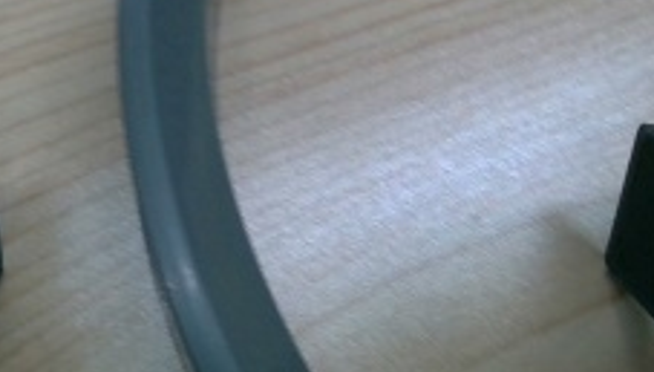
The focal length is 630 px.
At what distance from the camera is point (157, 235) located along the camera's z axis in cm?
7.5

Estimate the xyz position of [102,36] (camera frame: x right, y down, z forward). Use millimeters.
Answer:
(-40, -27, 107)

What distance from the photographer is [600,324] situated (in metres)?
0.099

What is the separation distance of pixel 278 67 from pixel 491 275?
0.160 ft

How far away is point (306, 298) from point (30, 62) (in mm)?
62

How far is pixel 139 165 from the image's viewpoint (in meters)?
0.078

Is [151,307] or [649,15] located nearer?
[151,307]

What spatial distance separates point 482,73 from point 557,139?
1.7 centimetres

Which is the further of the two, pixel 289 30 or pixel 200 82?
pixel 289 30

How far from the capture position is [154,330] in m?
0.091

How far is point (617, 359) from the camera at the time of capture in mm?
97

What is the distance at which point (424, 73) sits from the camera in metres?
0.111

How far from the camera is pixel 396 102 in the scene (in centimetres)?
10.8

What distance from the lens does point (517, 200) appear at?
4.12 inches

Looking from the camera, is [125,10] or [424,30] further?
[424,30]

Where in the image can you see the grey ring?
(197, 252)

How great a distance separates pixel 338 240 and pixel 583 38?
0.197 ft

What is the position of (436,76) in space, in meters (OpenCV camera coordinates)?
(0.019, -0.019, 0.111)
